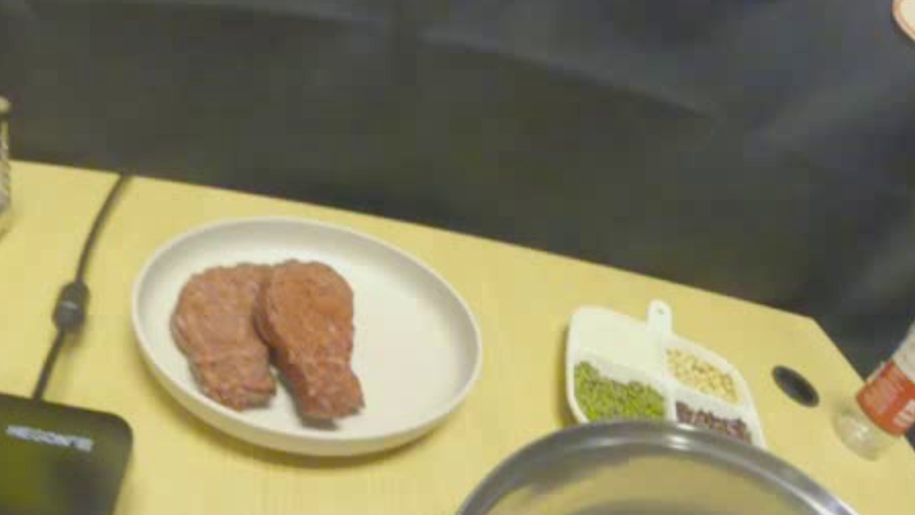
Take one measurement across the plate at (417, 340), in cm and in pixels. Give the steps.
Actual size ≈ 21.3 cm
Opposite edges: (135, 337), (480, 337)
Size in the image = 480 − 135 = 345 px
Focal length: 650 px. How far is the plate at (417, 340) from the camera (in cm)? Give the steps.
Distance from the camera = focal length × actual size ÷ size in the image = 650 × 21.3 ÷ 345 = 40.1 cm
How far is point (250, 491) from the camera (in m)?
0.309
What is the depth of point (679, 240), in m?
0.658
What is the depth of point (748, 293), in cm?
71.6
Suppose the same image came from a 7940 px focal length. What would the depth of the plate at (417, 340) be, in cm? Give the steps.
Distance from the camera = focal length × actual size ÷ size in the image = 7940 × 21.3 ÷ 345 = 490.2 cm
